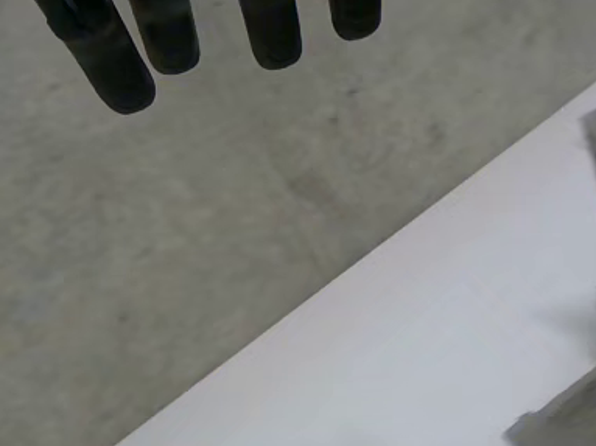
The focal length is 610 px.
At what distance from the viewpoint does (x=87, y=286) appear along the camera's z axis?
610mm

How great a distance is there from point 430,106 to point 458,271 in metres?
0.28

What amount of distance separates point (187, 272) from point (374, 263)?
20.0 centimetres

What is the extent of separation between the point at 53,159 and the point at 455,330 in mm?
402

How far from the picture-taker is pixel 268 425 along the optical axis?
46.9 cm

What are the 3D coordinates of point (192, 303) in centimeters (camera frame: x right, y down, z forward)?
(-10.8, 8.4, 64.5)

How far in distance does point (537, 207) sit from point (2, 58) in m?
0.51

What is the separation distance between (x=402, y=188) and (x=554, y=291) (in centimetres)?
32.9

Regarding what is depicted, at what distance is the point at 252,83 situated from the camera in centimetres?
66.9

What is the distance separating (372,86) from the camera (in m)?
0.72

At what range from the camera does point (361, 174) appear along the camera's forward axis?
0.71m

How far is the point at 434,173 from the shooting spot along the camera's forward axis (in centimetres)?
75.0

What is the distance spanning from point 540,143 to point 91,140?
509mm

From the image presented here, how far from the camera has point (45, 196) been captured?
59.7cm

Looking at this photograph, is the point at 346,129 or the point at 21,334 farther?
the point at 346,129

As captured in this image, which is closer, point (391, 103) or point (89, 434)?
point (89, 434)

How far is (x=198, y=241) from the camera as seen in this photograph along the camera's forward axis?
647 mm

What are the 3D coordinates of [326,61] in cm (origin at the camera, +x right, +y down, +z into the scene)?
(3.3, -18.3, 69.9)

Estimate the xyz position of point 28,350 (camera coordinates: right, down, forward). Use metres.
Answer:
(-0.249, 0.120, 0.592)

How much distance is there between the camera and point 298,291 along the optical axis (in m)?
0.69
